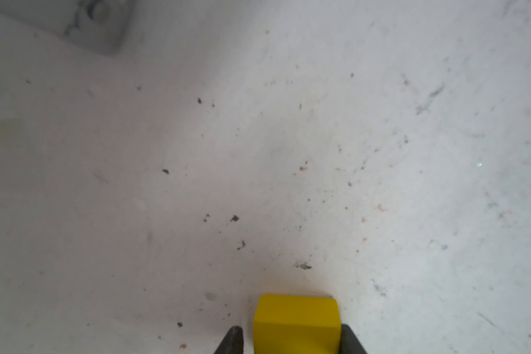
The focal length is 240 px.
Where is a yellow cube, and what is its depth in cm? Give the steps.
Location: (297, 327)
Edge pixels: (254, 343), (338, 349)
Size in the image = sqrt((338 - 254)^2 + (349 - 343)^2) = 84 px
Actual size ≈ 2.9 cm
Depth = focal length * actual size / size in the image = 240 * 2.9 / 84 = 8.3 cm
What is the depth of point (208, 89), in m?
0.08
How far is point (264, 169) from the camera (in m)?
0.08
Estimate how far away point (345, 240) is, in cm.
8.9
